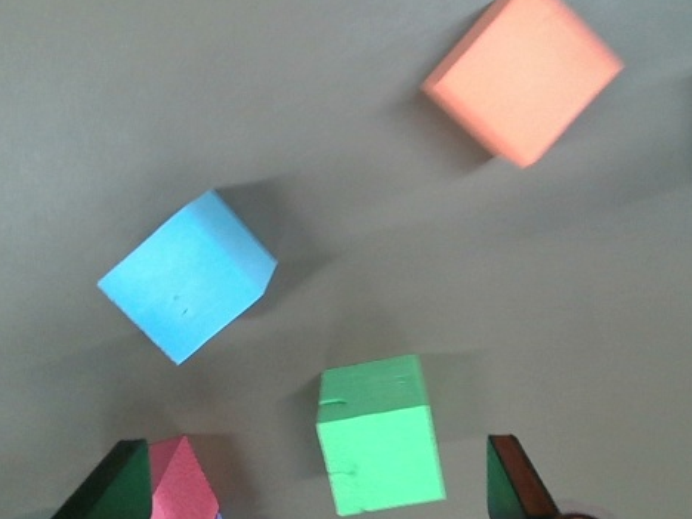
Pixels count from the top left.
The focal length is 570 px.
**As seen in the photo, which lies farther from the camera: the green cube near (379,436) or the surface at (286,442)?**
The surface at (286,442) is more distant.

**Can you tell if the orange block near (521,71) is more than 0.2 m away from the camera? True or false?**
true

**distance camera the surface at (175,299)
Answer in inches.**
11.5 in from the camera.

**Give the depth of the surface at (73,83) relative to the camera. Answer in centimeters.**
Approximately 31.8 cm.

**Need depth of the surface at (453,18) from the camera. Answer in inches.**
12.0 in, roughly.

